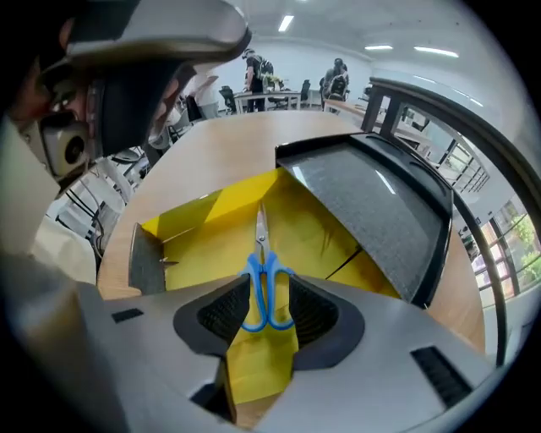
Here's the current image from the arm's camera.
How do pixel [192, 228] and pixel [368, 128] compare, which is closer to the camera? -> pixel [192, 228]
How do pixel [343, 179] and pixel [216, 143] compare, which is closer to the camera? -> pixel [343, 179]
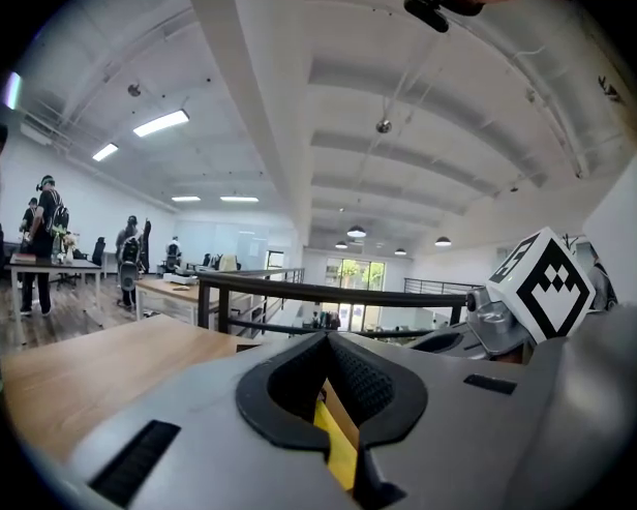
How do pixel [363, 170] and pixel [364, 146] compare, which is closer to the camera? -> pixel [364, 146]
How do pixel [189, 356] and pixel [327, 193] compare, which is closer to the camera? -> pixel [189, 356]
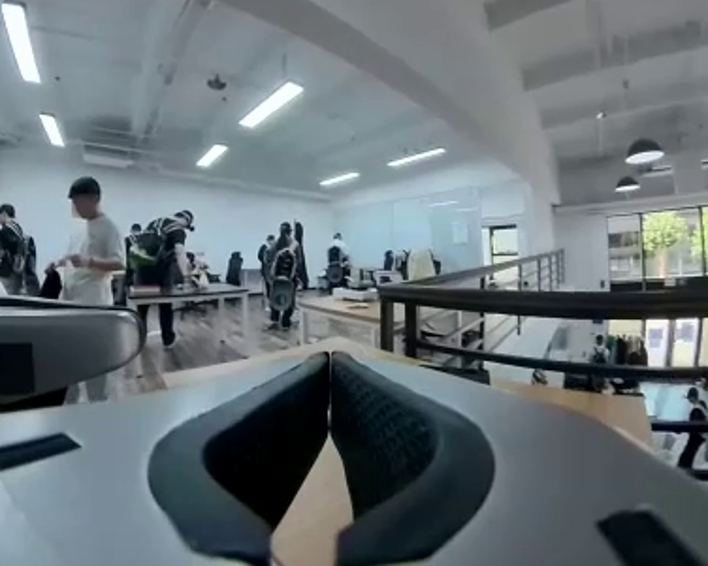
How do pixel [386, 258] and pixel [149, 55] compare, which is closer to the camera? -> pixel [149, 55]
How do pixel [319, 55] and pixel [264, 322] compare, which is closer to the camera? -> pixel [319, 55]
